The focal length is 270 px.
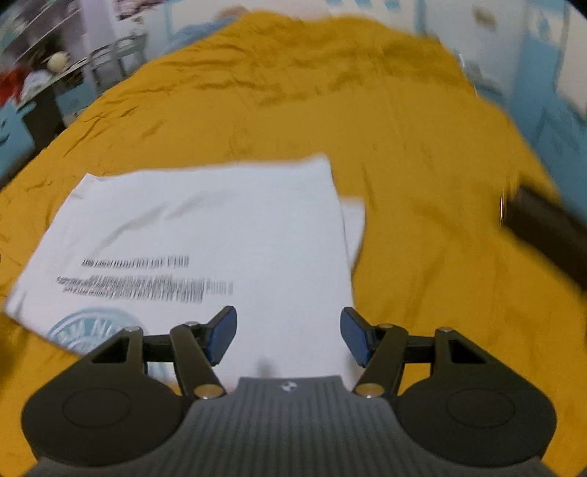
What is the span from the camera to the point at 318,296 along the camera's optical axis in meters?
0.249

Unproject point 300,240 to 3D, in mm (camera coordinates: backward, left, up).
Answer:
(-298, -11, 7)

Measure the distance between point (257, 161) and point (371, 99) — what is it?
38.0cm

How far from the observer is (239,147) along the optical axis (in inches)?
17.70

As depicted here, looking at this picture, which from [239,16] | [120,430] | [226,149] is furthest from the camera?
[239,16]

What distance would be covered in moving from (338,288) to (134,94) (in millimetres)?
987

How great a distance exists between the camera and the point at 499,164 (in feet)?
1.342

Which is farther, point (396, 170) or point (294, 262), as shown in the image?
point (396, 170)

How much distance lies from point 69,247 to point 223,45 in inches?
42.11

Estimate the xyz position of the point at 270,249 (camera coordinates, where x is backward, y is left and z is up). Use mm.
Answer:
(-295, 21, -2)

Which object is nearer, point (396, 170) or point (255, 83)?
point (396, 170)

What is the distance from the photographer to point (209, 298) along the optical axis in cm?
25.9

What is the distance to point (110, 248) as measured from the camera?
310 millimetres

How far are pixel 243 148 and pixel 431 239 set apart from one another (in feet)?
1.100

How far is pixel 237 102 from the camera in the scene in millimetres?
616

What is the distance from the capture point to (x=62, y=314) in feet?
0.789

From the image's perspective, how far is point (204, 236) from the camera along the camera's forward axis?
0.315 meters
